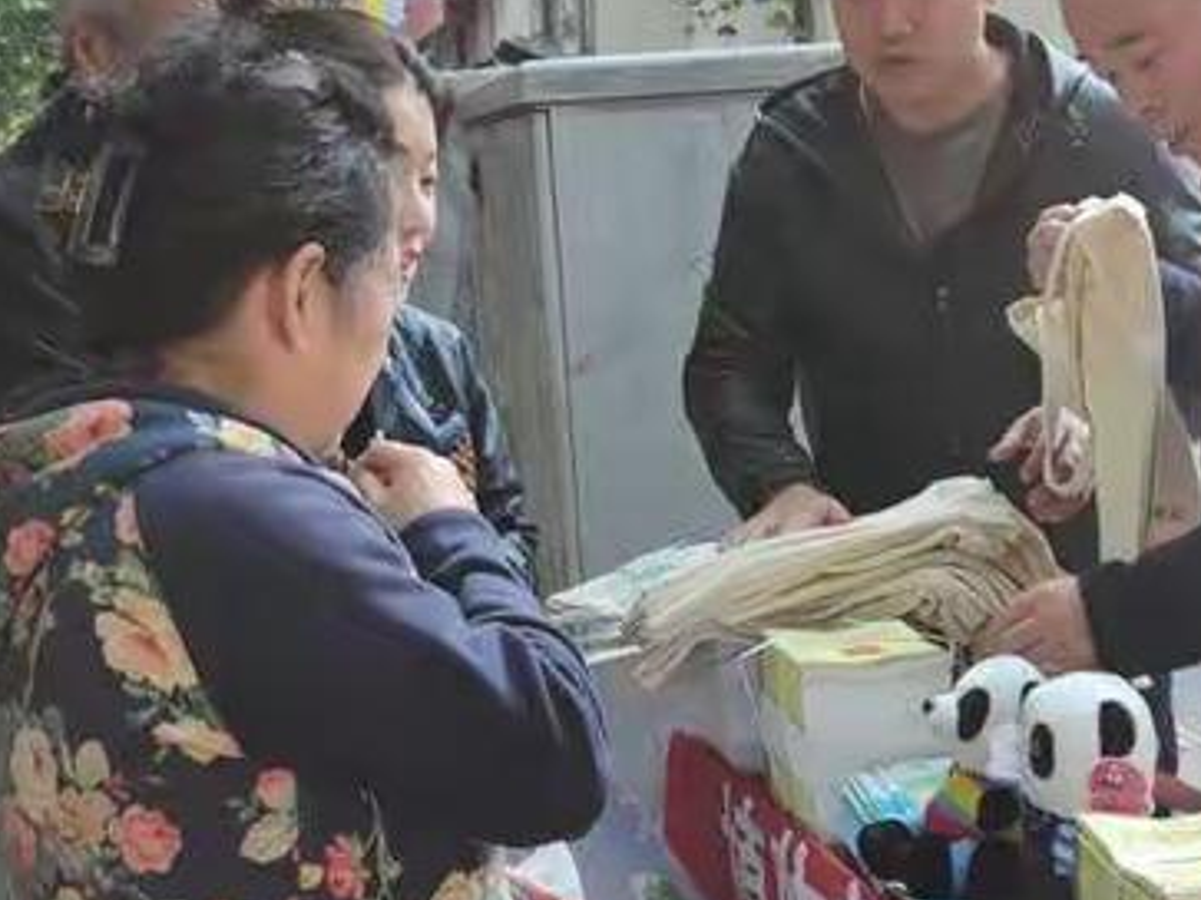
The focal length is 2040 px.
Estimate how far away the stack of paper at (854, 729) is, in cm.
202.0
